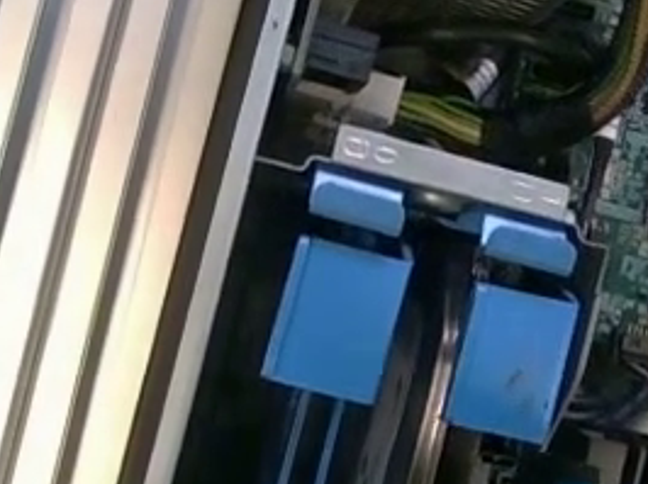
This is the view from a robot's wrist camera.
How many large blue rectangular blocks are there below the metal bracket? There are two large blue rectangular blocks.
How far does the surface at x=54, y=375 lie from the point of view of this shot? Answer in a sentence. The depth is 32.2 cm.
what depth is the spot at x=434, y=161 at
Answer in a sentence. It's about 16.9 cm away.
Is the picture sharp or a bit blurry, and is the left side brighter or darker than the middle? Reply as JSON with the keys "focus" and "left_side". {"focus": "a bit blurry", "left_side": "brighter"}
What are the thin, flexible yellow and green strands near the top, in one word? Wires
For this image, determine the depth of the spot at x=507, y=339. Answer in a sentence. Its depth is about 17.1 cm.
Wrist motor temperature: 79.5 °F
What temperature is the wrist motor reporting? 79.5 °F
